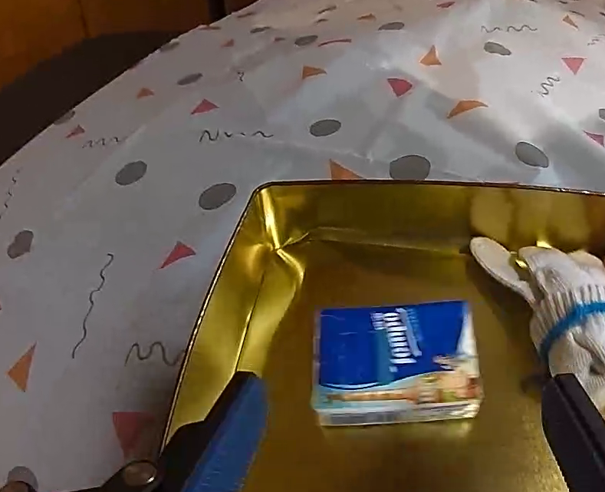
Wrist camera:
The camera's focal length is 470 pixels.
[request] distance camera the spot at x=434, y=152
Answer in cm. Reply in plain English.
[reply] The range from the camera to the spot at x=434, y=152 is 34.7 centimeters.
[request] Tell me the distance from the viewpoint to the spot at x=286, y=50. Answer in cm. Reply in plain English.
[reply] Relative to the camera, the spot at x=286, y=50 sits at a depth of 51.8 centimeters.
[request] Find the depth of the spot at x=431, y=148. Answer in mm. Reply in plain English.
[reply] The spot at x=431, y=148 appears at a camera distance of 351 millimeters.
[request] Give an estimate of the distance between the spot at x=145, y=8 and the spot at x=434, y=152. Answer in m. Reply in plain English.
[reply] The 3D distance between the spot at x=145, y=8 and the spot at x=434, y=152 comes to 0.936 meters.
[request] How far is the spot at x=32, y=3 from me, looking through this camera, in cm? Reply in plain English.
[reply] Along the camera's viewing axis, the spot at x=32, y=3 is 73.1 centimeters out.
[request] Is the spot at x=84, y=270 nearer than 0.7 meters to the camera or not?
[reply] yes
